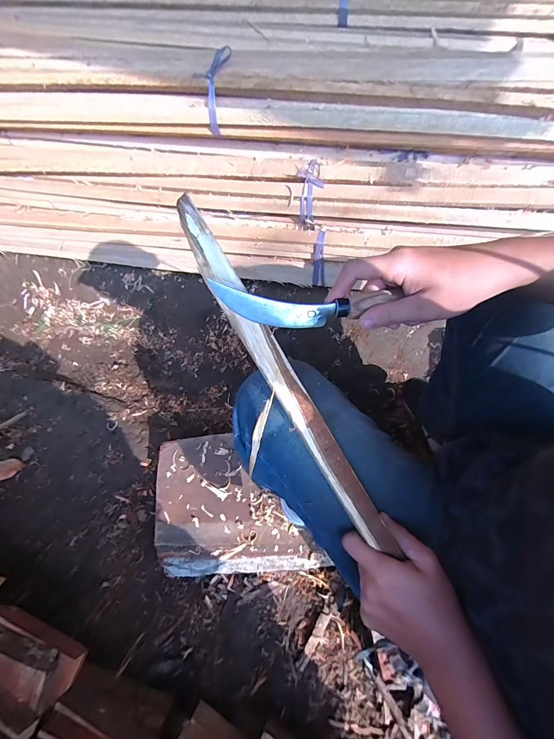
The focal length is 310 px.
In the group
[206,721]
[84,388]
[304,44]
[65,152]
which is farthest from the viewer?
[84,388]

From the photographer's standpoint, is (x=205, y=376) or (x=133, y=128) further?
(x=205, y=376)

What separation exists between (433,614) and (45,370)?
1.26m

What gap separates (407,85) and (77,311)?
3.794ft

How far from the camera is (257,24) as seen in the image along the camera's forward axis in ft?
2.36

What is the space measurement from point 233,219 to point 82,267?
2.028 ft

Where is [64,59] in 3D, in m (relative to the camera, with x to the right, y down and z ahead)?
(-0.505, -0.736, 0.744)

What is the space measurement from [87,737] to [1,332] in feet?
4.03

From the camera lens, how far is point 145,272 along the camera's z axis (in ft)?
3.46

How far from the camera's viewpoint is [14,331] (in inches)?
45.94

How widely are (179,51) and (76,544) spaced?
122.8cm

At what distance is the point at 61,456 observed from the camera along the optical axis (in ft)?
3.02

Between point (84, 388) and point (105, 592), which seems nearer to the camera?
point (105, 592)

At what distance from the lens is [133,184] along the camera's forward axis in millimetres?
839

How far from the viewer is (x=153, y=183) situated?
82.6cm

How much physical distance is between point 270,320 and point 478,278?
170 millimetres

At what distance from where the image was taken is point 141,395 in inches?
40.81

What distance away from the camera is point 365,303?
28.0cm

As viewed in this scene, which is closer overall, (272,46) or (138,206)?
(272,46)

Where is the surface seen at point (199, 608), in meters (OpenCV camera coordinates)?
(-0.184, 0.567, 0.744)

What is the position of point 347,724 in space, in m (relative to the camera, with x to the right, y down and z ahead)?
(0.147, 0.742, 0.655)

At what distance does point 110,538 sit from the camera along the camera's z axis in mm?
826

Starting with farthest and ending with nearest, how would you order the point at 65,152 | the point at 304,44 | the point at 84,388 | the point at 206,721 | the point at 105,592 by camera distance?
the point at 84,388, the point at 65,152, the point at 105,592, the point at 304,44, the point at 206,721
